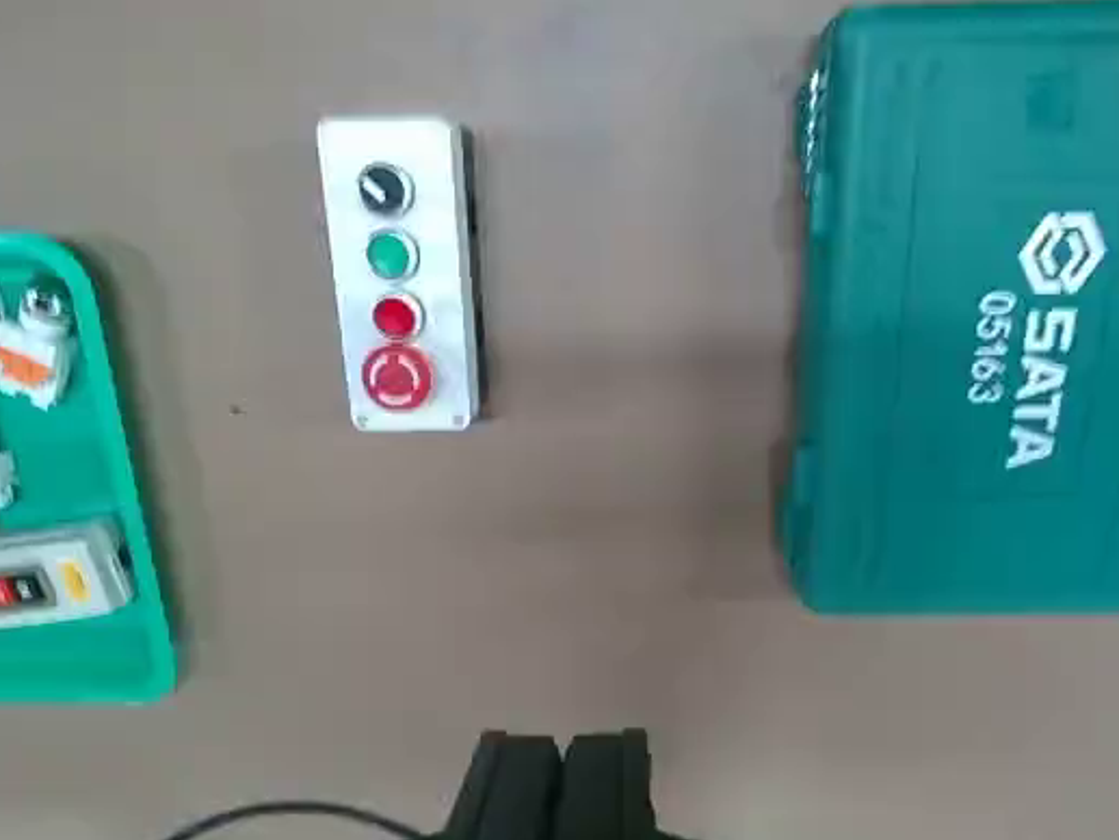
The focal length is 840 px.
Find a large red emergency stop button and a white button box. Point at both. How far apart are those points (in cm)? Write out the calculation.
Large red emergency stop button: pixel (399, 377), depth ≈ 47.5 cm
White button box: pixel (366, 276), depth ≈ 46.2 cm
Difference in the image plane ≈ 5.7 cm
Depth difference = 47.5 - 46.2 = 1.3 cm
Distance = sqrt(difference in the image plane^2 + depth difference^2) = sqrt(5.7^2 + 1.3^2) = 5.8 cm
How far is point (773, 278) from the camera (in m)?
0.524
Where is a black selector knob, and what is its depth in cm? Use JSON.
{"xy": [384, 189], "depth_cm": 43.7}
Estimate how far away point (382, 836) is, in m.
0.699
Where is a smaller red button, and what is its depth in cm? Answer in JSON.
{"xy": [399, 317], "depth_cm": 46.3}
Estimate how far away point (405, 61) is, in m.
0.483
